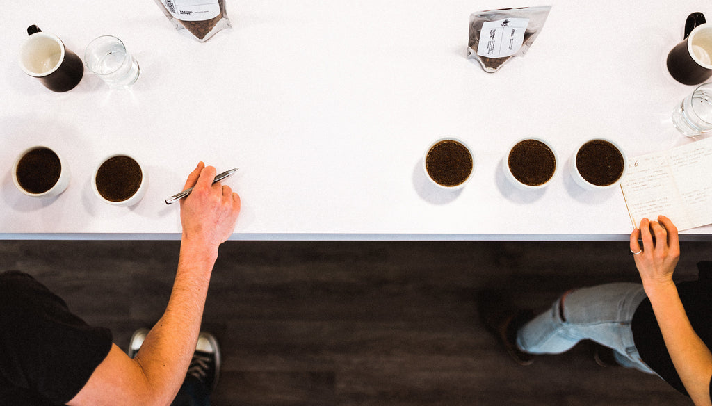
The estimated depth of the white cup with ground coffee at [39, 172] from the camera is 78.0 cm.
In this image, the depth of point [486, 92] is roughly 83.3 cm.
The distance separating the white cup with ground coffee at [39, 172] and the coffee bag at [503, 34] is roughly 79.0 cm.
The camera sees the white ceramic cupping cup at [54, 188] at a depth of 76.4 cm.
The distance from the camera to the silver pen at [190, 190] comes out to 78.0 cm.
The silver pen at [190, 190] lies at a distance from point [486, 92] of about 53.0 cm.
